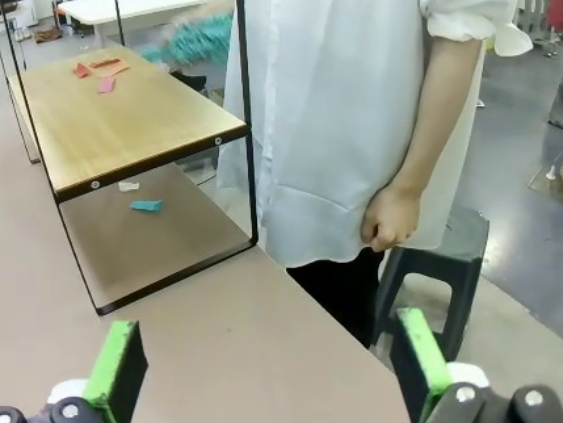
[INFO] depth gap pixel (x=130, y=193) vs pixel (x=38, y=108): 5.2 in.
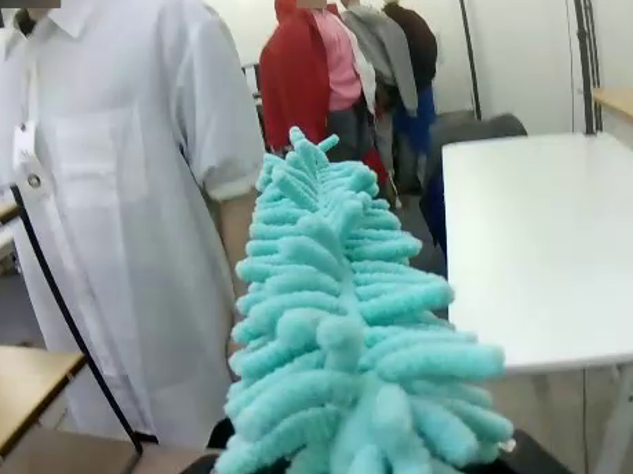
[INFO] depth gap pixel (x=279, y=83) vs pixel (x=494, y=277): 54.7 in.
